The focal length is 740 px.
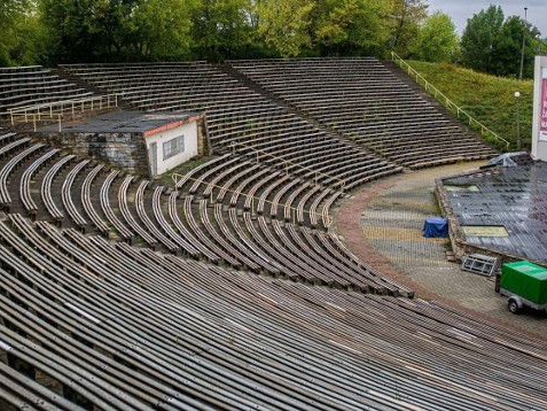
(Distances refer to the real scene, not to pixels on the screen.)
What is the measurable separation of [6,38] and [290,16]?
25.5 m

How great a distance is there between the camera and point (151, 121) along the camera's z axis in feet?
106

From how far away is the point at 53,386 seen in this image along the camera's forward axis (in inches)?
372

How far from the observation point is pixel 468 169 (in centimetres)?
4339

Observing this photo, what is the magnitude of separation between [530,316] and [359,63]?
127 feet

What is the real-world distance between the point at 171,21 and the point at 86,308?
123 feet

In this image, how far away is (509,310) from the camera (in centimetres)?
2110

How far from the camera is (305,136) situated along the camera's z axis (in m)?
42.3

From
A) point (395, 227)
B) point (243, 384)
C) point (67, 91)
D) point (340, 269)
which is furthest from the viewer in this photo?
point (67, 91)

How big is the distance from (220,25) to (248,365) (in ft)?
157

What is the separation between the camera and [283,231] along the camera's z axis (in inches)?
1030

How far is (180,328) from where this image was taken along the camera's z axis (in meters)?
12.2

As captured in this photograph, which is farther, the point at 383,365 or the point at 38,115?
the point at 38,115

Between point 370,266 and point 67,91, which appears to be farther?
point 67,91

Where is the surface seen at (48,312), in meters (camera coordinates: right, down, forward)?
(-3.41, 1.63, 11.27)

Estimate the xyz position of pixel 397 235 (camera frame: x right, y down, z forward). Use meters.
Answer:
(4.82, 1.18, 28.97)

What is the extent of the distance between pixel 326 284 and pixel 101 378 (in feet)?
36.7

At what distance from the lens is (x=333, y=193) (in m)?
35.7

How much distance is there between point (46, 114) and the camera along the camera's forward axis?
32.3m

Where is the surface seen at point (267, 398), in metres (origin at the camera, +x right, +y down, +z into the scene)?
(-0.07, 2.49, 9.59)

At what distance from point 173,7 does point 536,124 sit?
2340 cm

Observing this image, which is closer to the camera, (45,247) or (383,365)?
(383,365)

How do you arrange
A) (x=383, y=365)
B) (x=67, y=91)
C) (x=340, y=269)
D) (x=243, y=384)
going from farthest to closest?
(x=67, y=91) > (x=340, y=269) > (x=383, y=365) > (x=243, y=384)
